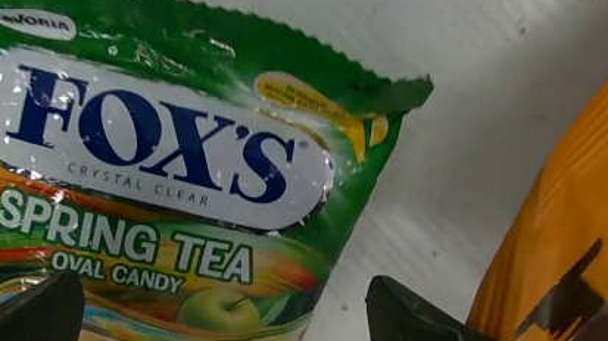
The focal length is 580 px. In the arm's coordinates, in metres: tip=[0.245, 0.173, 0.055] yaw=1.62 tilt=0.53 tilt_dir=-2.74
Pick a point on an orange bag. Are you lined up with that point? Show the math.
Orange bag: pixel (598, 287)
Spot straight below the gripper: (233, 266)
Error right in the picture ≈ 0.085 m
Error up in the picture ≈ 0.012 m (as if seen from straight overhead; perspective puts the point's pixel below the landing spot)
Picture right, in the arm's axes = (cos(yaw), sin(yaw)) = (cos(1.62), sin(1.62)) = (-0.049, 0.999)
Picture up, in the arm's axes = (-sin(yaw), cos(yaw)) = (-0.999, -0.049)
Move = error right × picture right + error up × picture up = 0.085 × (-0.049, 0.999) + 0.012 × (-0.999, -0.049) = (-0.016, 0.084) m
Target = tip + move = (0.245, 0.173) + (-0.016, 0.084) = (0.229, 0.257) m
Distance to move = √((-0.016)² + 0.084²) = 0.086 m
Lined up (within 0.02 m)? 0.086 ≥ 0.02, so no
